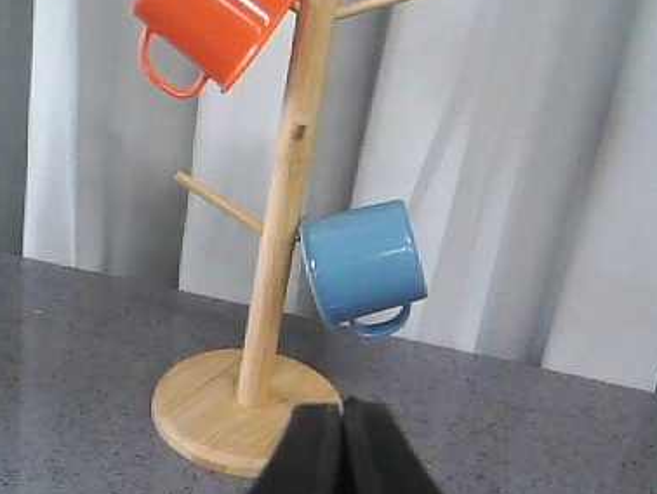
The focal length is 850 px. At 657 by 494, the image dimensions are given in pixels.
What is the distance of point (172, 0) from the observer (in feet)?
1.50

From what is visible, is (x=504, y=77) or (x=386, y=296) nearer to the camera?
(x=386, y=296)

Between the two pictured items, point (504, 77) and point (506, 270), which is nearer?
point (504, 77)

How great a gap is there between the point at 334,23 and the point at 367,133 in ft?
0.58

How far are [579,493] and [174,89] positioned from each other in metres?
0.36

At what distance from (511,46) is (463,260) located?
170 millimetres

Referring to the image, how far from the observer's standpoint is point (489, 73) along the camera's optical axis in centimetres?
60.4

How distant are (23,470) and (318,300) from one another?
0.20 meters

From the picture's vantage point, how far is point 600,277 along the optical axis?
2.151ft

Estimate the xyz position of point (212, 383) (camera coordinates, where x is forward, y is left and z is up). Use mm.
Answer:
(585, 79, -94)

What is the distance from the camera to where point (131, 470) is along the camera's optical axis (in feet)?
1.68

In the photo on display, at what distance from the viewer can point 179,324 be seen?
2.190ft

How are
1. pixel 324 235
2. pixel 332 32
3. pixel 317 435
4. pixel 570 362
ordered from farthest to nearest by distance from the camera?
1. pixel 570 362
2. pixel 324 235
3. pixel 332 32
4. pixel 317 435

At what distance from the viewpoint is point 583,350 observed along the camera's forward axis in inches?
27.04

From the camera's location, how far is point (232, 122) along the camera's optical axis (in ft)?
2.20

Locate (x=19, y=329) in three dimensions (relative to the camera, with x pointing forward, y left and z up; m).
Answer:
(0.628, 0.225, -0.060)

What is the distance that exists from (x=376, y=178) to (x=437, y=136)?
0.06m

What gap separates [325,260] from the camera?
20.00 inches

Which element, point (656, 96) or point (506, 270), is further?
point (506, 270)

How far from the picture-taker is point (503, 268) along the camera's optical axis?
2.211ft

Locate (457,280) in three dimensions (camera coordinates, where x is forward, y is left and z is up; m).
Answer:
(0.680, -0.104, -0.027)

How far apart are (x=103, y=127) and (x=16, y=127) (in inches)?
3.13

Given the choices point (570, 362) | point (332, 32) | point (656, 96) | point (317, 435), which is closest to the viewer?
point (317, 435)
